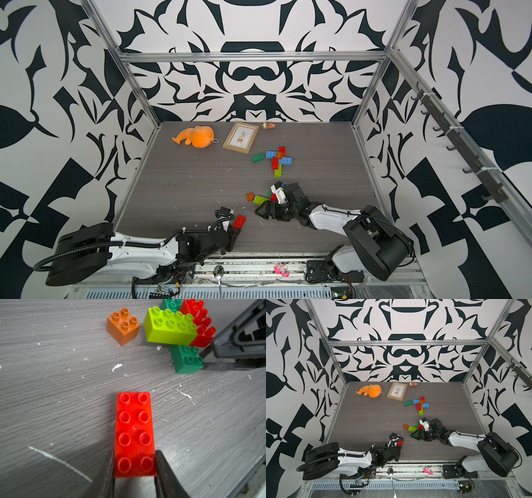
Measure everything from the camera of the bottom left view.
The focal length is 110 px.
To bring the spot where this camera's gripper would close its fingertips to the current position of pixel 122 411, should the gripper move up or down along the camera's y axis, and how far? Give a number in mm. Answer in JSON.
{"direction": "up", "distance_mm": 37}

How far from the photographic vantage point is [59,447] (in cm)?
9.7

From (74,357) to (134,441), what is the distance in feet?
0.35

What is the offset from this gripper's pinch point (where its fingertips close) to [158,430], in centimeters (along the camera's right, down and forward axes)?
(2.9, -1.3, 3.0)

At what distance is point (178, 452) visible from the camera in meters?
0.13

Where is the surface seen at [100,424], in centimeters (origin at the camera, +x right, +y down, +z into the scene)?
(-3.2, 2.4, 11.2)

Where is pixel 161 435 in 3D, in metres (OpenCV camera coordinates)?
(0.032, 0.039, 0.126)

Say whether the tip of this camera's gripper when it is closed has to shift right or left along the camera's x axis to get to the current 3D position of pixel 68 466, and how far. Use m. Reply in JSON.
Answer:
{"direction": "left", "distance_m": 0.054}

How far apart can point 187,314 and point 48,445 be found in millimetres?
220

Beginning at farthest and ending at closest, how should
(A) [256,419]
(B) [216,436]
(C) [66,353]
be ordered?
(A) [256,419] → (B) [216,436] → (C) [66,353]

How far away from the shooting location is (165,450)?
123mm

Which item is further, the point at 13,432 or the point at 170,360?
the point at 170,360

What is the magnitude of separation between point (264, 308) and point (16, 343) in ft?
0.69

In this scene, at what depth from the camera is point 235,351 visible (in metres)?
0.08

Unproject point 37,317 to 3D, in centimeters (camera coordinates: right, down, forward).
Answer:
(-11.2, -8.9, 12.7)

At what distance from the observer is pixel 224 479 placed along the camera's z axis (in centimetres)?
13.2

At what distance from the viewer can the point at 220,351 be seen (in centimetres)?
8.3

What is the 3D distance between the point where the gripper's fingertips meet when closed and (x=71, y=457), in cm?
5.3

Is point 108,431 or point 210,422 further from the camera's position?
point 210,422

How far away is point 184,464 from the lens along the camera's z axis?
0.12 meters

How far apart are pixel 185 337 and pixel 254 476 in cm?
19.5

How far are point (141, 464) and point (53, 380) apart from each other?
0.11 meters

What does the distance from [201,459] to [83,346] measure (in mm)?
187

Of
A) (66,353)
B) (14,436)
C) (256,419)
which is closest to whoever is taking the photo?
(14,436)

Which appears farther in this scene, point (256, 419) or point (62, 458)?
point (256, 419)

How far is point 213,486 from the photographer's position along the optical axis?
12.5cm

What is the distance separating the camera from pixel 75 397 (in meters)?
0.11
